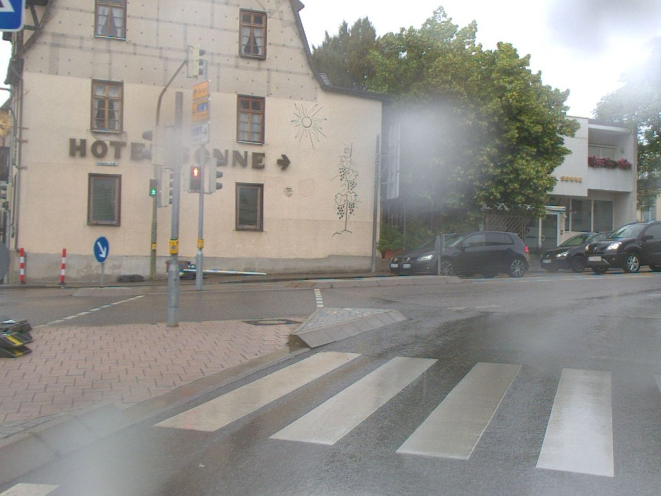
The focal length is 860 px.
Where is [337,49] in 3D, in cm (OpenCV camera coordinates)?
(37, -981, 4436)

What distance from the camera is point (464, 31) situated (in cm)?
3578

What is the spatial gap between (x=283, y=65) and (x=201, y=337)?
22.0 meters

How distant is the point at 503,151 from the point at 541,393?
2874 cm

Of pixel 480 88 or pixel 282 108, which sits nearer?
pixel 282 108

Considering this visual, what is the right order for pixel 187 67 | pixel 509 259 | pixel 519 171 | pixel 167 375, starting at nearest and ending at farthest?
1. pixel 167 375
2. pixel 509 259
3. pixel 187 67
4. pixel 519 171

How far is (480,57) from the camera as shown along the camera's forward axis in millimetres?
37564

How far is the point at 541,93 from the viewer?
38610 mm

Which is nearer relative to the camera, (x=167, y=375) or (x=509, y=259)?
(x=167, y=375)

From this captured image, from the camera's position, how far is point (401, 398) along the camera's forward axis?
25.0 ft

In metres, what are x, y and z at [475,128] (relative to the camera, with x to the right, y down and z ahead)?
(6.05, -4.74, 35.37)

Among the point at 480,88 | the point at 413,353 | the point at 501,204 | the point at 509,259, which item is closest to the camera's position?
the point at 413,353

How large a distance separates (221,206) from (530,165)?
42.0ft

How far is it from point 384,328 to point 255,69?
20.6 metres

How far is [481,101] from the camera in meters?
34.9

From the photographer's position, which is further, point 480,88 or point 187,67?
point 480,88

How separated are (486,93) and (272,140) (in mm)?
9749

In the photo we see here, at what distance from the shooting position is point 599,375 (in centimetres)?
869

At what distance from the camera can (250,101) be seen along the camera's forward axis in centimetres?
3126

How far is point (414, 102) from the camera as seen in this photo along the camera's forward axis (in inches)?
1356

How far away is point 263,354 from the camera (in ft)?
32.1

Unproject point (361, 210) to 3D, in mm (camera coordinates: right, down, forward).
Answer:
(1177, -1377, 32952)

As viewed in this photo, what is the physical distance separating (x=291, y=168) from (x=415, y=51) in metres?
7.94
